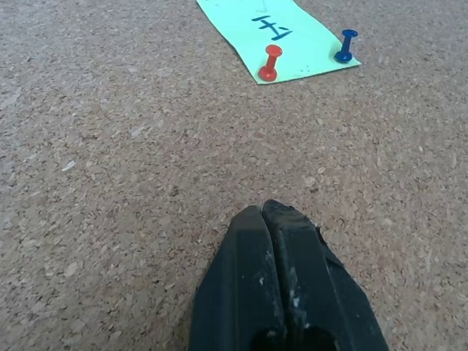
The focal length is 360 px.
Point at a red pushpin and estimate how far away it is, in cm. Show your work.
Pixel: (268, 74)
Opposite edges: (265, 80), (276, 45)
Size in the image = sqrt((276 - 265)**2 + (80 - 45)**2) = 37 px
Real size ~ 1.4 cm
Distance = focal length * real size / size in the image = 360 * 1.4 / 37 = 13.6 cm
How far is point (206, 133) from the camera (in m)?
0.127
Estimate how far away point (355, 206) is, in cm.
11.3
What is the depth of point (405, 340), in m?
0.089
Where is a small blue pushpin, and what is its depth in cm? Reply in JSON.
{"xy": [342, 56], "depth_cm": 15.8}
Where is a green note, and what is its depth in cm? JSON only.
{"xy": [258, 18], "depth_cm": 17.8}
